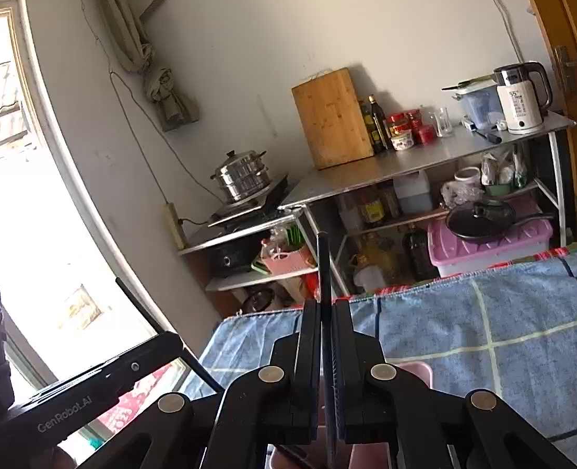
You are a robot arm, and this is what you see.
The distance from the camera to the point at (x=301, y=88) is 1.46 meters.
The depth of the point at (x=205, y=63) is 1.57 meters.
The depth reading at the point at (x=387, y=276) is 1.57 meters.
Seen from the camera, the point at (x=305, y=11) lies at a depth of 1.29 meters.
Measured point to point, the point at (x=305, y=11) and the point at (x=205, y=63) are 0.62 meters apart.
